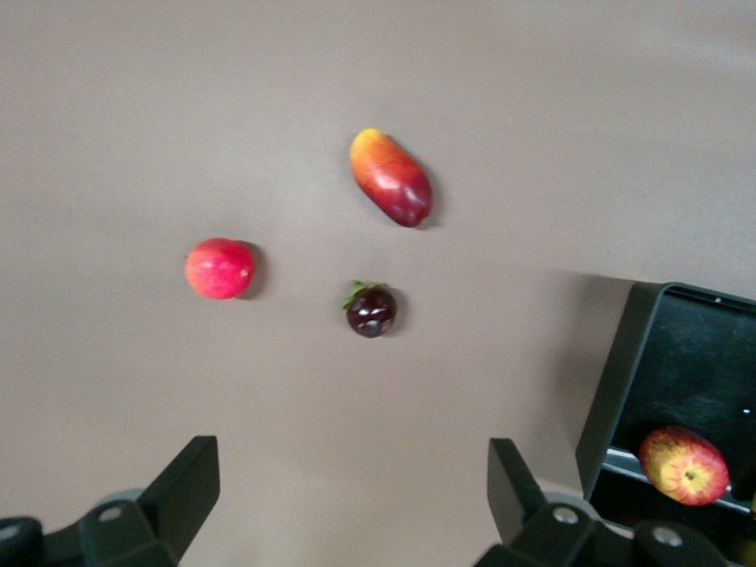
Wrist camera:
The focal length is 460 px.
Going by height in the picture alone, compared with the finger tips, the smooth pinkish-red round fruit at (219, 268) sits higher.
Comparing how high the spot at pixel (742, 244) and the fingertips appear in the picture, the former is higher.
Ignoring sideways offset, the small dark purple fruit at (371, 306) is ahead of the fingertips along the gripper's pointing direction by 36 centimeters.
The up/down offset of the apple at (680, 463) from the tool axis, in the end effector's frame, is 14 centimeters down.
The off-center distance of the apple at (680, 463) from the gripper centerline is 31 centimeters right.
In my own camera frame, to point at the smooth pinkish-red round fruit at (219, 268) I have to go up.
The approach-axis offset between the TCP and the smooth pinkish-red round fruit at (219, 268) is 38 centimeters.
